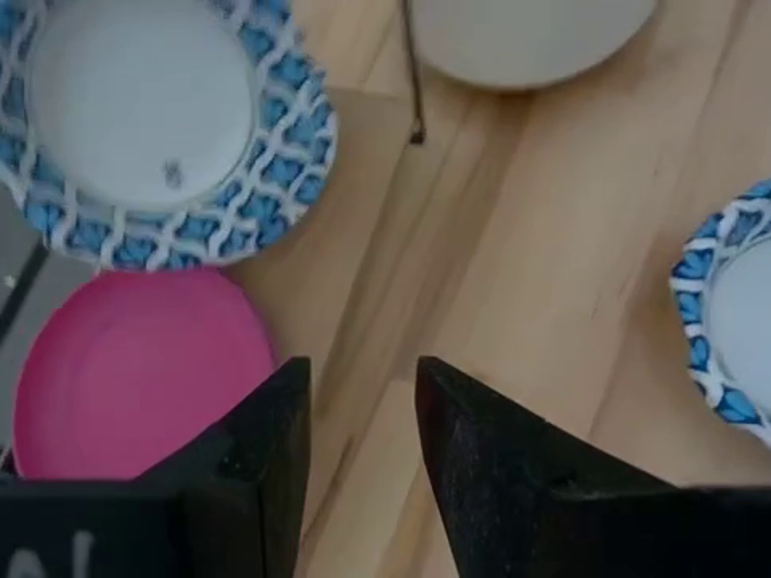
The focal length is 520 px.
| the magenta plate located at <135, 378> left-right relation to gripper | Left |
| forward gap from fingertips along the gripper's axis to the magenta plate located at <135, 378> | 228 millimetres |
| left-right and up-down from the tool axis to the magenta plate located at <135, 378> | 144 millimetres left, 125 millimetres down |
